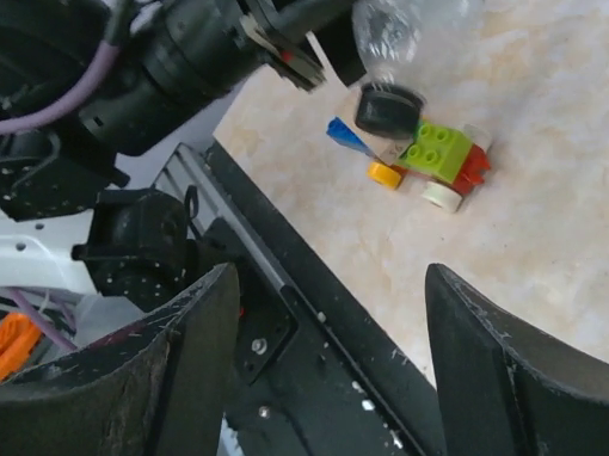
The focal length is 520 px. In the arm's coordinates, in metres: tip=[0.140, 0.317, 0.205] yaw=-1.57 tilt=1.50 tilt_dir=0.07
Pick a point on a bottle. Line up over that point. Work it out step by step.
Bottle: pixel (418, 16)
Spot straight below the gripper: (574, 401)
Gap right in the image ≈ 0.024 m, after correcting for the viewing angle (in raw pixels, the point is left of the landing spot)
Gap up in the image ≈ 0.126 m
Image right, in the arm's axes = (cos(yaw), sin(yaw)) = (cos(-1.57), sin(-1.57)) = (0.001, -1.000)
Image up, in the arm's axes = (-sin(yaw), cos(yaw)) = (1.000, 0.001)
Move = gap right × image right + gap up × image up = 0.024 × (0.001, -1.000) + 0.126 × (1.000, 0.001) = (0.126, -0.024) m
Goal = tip + move = (0.140, 0.317) + (0.126, -0.024) = (0.266, 0.293) m
Distance to move = √(0.126² + (-0.024)²) = 0.128 m
Already lined up (within 0.02 m)? 0.128 ≥ 0.02, so no
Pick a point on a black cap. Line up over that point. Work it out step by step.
Black cap: pixel (389, 108)
Spot straight below the gripper: (574, 401)
Gap right in the image ≈ -0.002 m
Gap up in the image ≈ 0.096 m
Image right, in the arm's axes = (cos(yaw), sin(yaw)) = (cos(-1.57), sin(-1.57)) = (0.001, -1.000)
Image up, in the arm's axes = (-sin(yaw), cos(yaw)) = (1.000, 0.001)
Move = gap right × image right + gap up × image up = -0.002 × (0.001, -1.000) + 0.096 × (1.000, 0.001) = (0.096, 0.002) m
Goal = tip + move = (0.140, 0.317) + (0.096, 0.002) = (0.236, 0.319) m
Distance to move = √(0.096² + 0.002²) = 0.096 m
Already lined up (within 0.02 m)? 0.096 ≥ 0.02, so no
